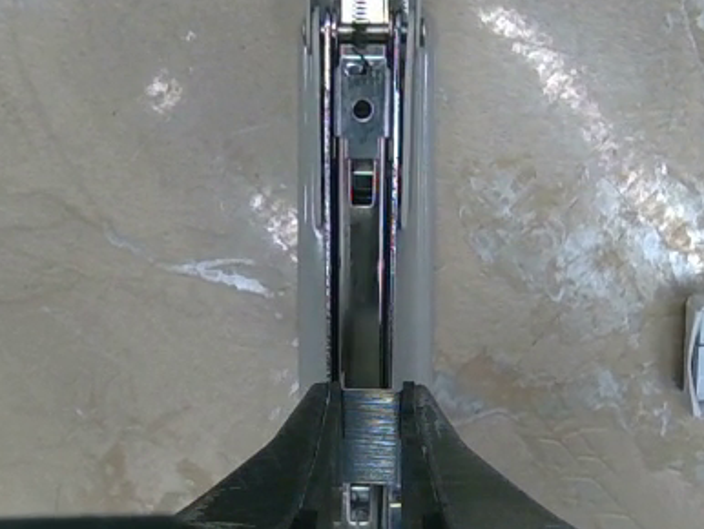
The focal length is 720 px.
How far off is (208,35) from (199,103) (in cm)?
1.6

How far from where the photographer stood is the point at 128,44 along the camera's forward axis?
0.588 feet

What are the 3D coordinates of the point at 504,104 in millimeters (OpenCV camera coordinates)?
(37, -39, 177)

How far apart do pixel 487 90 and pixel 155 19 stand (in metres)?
0.082

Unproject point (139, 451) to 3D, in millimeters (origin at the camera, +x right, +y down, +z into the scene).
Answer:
(-62, 55, 208)

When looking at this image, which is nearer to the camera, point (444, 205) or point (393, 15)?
point (393, 15)

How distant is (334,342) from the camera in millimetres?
161

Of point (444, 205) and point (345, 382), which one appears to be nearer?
point (345, 382)

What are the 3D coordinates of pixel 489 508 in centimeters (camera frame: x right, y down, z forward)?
(1.6, 2.8, 8.0)

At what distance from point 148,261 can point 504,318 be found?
3.77 inches

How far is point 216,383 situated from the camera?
0.659 feet

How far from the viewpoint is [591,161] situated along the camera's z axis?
178 mm

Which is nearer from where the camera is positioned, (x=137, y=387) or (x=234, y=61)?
(x=234, y=61)

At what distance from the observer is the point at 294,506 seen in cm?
8.2

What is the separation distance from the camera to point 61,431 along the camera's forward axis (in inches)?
8.18

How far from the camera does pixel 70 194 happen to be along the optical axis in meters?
0.190

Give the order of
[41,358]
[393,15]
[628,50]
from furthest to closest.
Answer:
[41,358]
[628,50]
[393,15]

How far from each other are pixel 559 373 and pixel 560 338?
0.010m

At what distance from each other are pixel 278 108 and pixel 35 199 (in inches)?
2.70

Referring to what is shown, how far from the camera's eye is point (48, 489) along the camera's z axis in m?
0.213

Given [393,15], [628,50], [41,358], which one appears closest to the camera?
[393,15]

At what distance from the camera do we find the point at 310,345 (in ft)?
0.643

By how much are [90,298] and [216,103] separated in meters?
0.063
